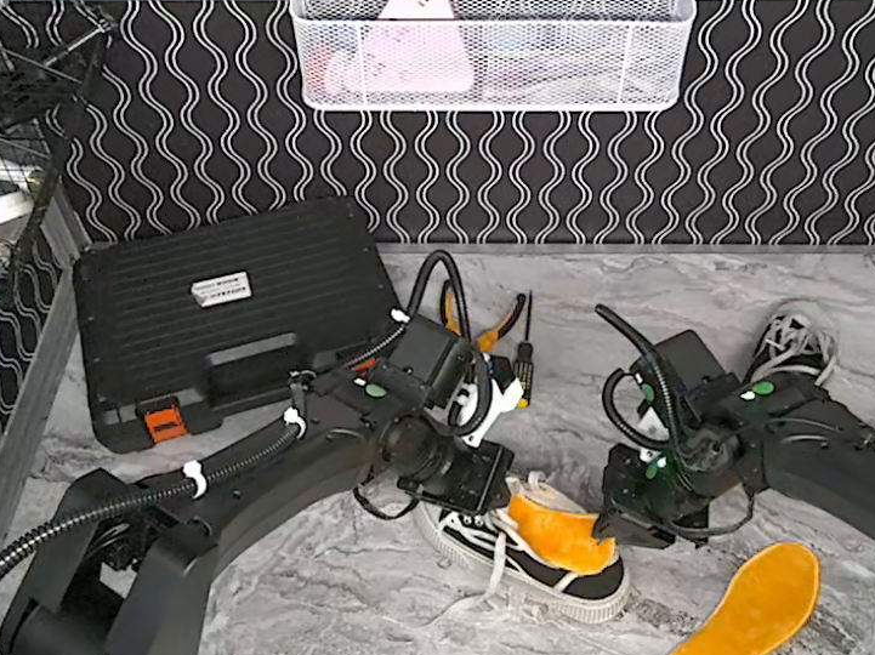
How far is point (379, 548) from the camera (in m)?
0.959
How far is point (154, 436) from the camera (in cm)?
99.9
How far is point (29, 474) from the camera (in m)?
1.019
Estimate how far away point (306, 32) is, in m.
0.876
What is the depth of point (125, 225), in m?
1.249
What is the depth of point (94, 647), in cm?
48.2
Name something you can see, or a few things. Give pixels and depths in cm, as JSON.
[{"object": "pink triangular card", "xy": [396, 60], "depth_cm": 89.6}, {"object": "black plastic tool case", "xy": [176, 329], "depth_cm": 105.7}]
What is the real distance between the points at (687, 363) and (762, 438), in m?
0.115
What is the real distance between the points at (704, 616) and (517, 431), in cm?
28.4
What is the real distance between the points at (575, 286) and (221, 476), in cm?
73.4
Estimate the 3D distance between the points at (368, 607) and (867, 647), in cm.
49.5
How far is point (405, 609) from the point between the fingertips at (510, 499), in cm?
15.8
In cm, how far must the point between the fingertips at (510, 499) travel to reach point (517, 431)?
16.9
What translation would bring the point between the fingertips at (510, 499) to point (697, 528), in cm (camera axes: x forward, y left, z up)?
-8.4, -16.1, -1.1
